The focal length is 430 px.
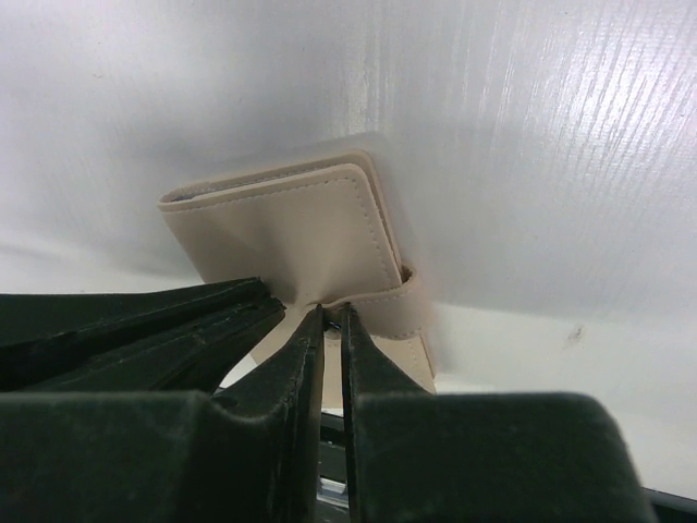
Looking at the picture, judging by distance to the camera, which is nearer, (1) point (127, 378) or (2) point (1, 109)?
(1) point (127, 378)

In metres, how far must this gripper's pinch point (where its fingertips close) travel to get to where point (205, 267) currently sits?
0.050

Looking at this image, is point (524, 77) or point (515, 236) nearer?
point (524, 77)

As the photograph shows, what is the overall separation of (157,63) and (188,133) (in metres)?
0.021

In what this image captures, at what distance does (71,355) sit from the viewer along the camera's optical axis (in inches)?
4.09

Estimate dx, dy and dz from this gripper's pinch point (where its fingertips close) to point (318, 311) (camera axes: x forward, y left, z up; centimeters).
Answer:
(-0.5, 0.5, 0.4)

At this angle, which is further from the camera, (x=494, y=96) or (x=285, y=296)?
(x=285, y=296)

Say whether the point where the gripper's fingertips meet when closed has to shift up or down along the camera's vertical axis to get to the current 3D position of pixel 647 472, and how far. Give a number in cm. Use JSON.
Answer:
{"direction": "down", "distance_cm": 6.9}

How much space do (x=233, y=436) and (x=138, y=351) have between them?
0.078 metres

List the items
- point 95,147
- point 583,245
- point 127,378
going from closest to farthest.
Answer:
1. point 127,378
2. point 583,245
3. point 95,147

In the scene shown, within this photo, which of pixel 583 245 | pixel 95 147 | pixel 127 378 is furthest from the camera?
pixel 95 147

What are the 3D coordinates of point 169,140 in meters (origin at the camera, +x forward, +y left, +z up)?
(0.138, 0.059, 0.040)

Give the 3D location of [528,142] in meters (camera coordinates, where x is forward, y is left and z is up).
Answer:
(0.110, -0.046, 0.031)

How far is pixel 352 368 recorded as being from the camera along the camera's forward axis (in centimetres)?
9.3

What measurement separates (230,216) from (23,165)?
0.095 metres

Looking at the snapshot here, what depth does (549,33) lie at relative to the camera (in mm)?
94

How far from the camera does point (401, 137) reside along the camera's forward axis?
0.118m

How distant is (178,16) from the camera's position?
0.113 metres

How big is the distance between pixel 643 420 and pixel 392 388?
135 mm

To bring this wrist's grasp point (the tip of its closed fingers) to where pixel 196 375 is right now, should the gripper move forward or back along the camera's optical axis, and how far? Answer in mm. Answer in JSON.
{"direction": "back", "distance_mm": 28}

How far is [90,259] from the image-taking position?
0.188m

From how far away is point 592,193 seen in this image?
0.373 feet

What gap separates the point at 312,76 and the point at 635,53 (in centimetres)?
7.6

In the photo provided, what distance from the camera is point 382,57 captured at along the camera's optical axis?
0.106 metres

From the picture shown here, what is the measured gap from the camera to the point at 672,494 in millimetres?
185

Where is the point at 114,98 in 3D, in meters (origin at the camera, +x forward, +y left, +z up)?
(0.134, 0.075, 0.052)

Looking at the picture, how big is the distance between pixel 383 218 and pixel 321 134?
0.099 ft
